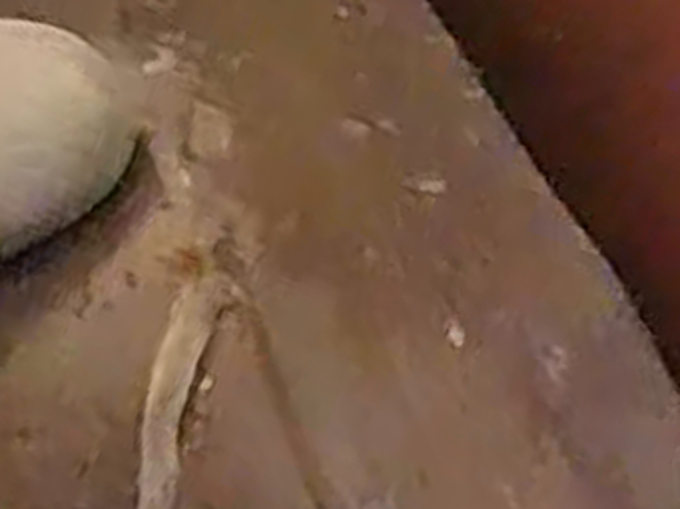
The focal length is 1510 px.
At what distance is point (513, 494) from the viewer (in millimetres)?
502

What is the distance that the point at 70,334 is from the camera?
54.6cm

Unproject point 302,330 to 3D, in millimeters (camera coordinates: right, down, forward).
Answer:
(-13, 27, 544)

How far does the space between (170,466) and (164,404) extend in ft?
0.076

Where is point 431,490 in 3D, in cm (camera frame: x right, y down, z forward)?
(3.1, 7.9, 50.8)

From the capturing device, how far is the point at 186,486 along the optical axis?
51.8cm

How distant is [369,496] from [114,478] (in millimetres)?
86

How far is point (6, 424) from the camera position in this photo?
532 millimetres

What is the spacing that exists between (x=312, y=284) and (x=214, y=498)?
0.282ft

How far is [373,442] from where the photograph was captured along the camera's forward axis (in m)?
0.520

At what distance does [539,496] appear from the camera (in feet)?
1.641

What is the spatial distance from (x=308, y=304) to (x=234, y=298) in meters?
0.026

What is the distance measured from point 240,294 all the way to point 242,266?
0.011 metres

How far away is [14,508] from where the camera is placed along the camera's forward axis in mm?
519

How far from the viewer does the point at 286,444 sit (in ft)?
1.716

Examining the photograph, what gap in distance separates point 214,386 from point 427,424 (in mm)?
76

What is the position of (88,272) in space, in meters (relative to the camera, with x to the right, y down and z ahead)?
(-0.089, 0.006, 0.554)

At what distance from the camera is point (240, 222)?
0.563 meters
